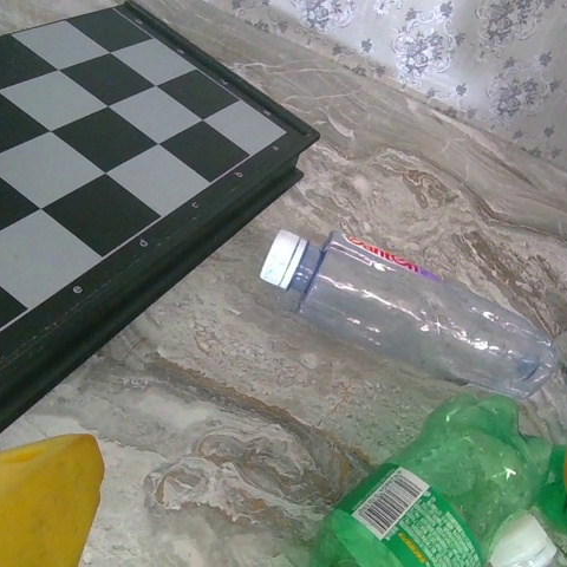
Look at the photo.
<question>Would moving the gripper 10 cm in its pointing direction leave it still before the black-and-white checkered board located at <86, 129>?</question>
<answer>yes</answer>
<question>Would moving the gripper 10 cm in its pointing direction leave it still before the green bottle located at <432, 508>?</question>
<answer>no</answer>
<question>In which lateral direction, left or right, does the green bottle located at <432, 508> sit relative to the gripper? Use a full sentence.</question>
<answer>In this image, the green bottle located at <432, 508> sits on the gripper's right.</answer>
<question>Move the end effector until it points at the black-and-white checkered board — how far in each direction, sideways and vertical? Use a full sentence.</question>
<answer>Pointing the fingers straight at the black-and-white checkered board calls for a shift of 13.8 cm to the left and 3.9 cm up.</answer>
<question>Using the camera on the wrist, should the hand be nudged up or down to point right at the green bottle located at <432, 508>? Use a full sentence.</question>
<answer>In the gripper's camera frame, the direction toward the green bottle located at <432, 508> is down.</answer>
